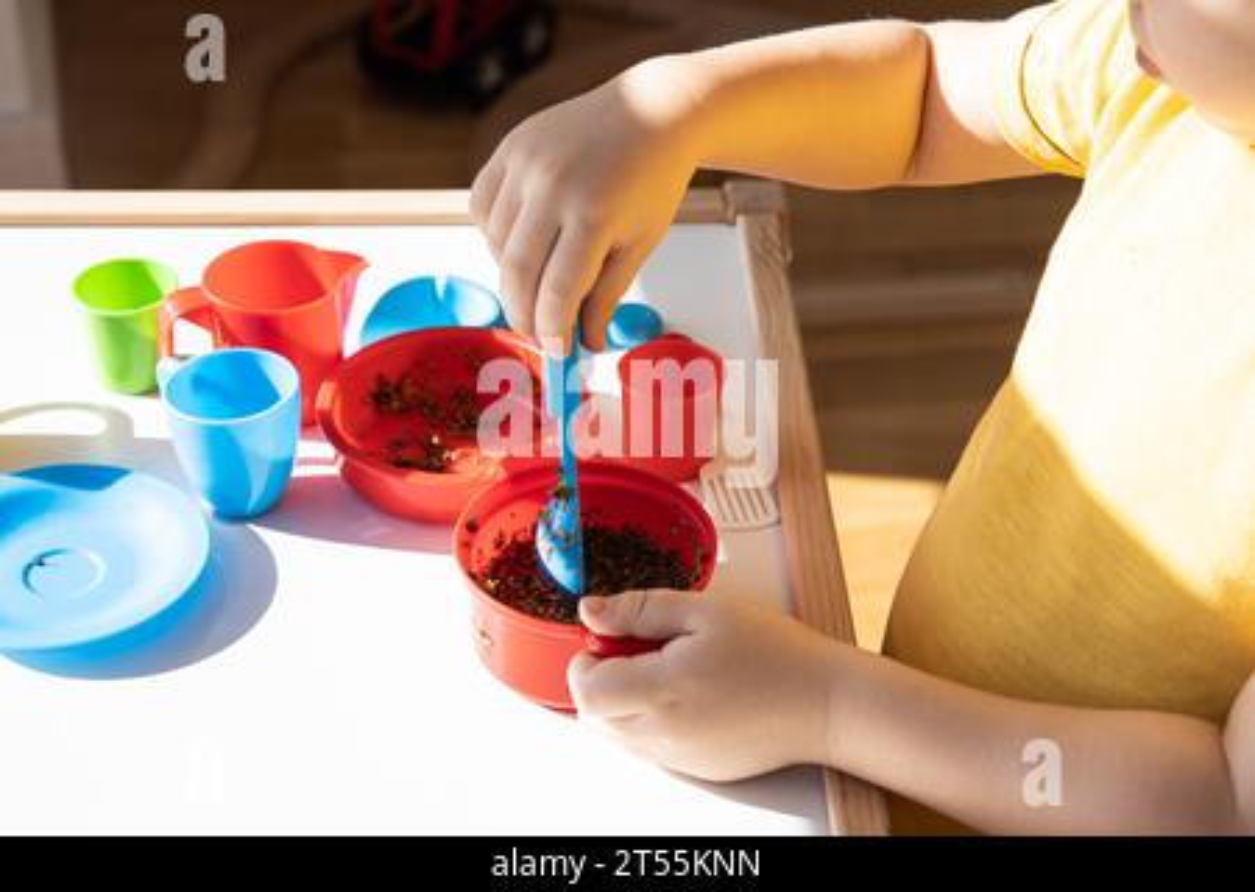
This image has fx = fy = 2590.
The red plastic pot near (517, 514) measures 3.9 inches across.
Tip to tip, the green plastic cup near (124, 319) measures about 2.2 inches.
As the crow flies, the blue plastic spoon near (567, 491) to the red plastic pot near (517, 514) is 1.7 inches.
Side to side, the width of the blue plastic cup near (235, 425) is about 2.6 inches.
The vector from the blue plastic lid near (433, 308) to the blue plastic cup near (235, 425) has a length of 6.3 inches.
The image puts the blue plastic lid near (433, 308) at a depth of 45.4 inches.
